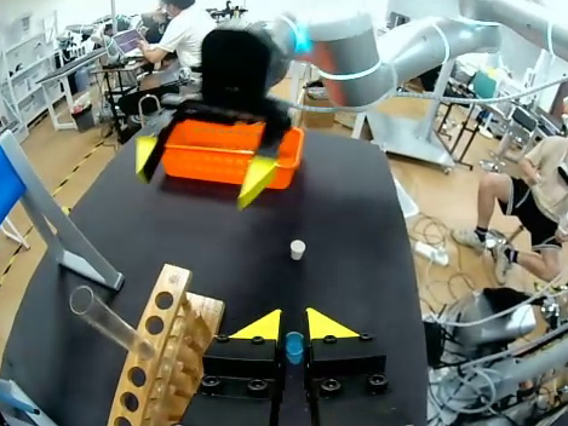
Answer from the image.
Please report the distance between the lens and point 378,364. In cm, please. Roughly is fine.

7 cm

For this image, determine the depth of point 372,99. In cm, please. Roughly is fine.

35 cm

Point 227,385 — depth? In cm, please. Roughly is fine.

7 cm

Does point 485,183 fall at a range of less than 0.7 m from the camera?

No

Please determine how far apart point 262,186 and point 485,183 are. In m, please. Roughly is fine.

1.61 m

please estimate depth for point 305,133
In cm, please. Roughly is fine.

66 cm

